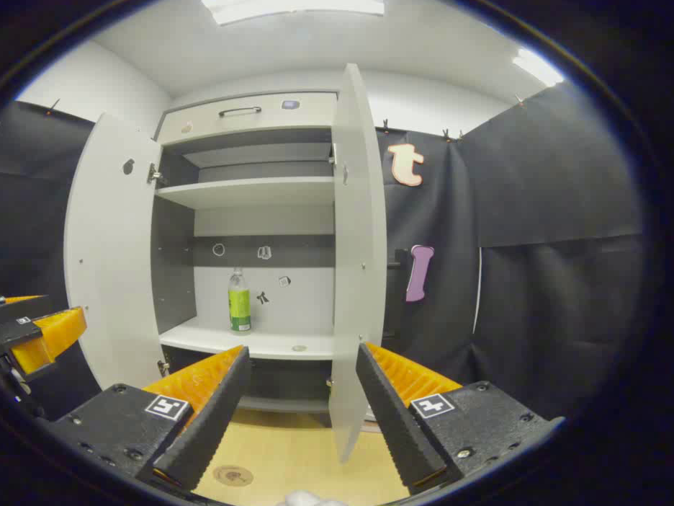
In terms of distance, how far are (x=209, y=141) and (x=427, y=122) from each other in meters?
1.211

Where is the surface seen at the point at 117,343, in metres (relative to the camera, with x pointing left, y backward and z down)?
(0.437, -0.270, 0.214)

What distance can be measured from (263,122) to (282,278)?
53.1cm

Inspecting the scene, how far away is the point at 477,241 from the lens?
40.64 inches

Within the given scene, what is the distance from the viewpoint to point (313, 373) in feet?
2.297

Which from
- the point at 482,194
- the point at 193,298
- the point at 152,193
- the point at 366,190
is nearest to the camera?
the point at 366,190

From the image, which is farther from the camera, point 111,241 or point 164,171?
point 164,171

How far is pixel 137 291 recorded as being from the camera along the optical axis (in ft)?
1.219

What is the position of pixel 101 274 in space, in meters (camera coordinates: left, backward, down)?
(0.432, -0.256, 0.044)

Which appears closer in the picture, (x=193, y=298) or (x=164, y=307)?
(x=164, y=307)

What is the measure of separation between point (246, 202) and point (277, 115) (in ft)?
1.028

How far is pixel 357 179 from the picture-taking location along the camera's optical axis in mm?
295

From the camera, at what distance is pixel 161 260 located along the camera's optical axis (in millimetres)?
488

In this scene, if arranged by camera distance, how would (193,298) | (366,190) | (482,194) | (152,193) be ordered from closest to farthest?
1. (366,190)
2. (152,193)
3. (193,298)
4. (482,194)

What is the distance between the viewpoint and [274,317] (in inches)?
28.22

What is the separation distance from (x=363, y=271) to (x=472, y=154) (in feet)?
3.905

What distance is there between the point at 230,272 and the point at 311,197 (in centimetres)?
38.4

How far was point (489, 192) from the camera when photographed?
0.928 metres

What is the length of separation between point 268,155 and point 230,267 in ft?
1.439

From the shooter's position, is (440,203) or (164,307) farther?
(440,203)

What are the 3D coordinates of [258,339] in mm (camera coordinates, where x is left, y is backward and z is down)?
(203, -555, 267)

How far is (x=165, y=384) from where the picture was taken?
7.0cm

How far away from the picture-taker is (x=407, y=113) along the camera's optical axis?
109.6 centimetres
